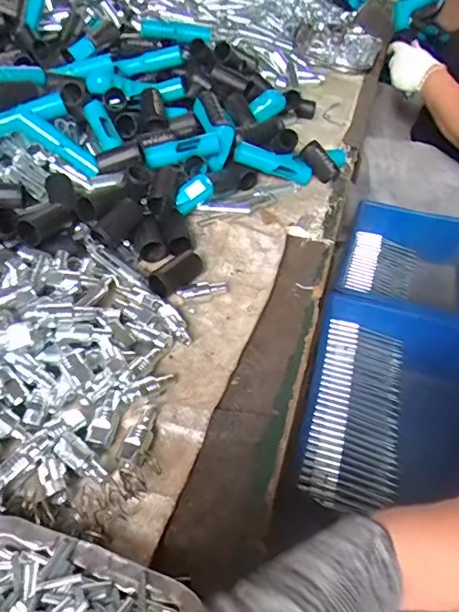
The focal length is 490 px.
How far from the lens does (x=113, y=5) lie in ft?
3.27

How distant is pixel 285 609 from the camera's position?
24.7cm

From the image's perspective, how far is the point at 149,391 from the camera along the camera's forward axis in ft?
1.48

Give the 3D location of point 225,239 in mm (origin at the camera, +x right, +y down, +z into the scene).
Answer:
(-6, -89, 647)

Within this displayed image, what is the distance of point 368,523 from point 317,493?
0.39 metres

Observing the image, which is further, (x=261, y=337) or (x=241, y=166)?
(x=241, y=166)

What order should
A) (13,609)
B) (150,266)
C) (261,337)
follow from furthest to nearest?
(150,266) > (261,337) > (13,609)

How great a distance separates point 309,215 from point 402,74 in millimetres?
650

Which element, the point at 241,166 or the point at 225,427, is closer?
the point at 225,427

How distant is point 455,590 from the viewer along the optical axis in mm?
300

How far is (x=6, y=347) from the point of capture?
43.9 centimetres

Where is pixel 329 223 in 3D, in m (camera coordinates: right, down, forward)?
(0.139, -0.116, 0.682)

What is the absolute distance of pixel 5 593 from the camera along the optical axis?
12.47 inches

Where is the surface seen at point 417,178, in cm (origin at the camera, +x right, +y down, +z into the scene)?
(42.5, -28.9, 110.6)

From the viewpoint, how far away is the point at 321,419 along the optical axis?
28.92 inches

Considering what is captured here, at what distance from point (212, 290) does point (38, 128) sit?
324 millimetres

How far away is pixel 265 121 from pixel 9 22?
483 mm

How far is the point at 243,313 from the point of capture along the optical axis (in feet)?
1.82

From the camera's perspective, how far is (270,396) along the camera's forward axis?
1.569ft

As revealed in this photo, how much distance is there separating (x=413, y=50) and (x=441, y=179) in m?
0.28

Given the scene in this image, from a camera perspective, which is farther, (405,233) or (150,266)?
(405,233)

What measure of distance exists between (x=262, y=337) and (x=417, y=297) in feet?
2.05

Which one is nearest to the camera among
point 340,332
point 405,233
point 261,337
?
point 261,337
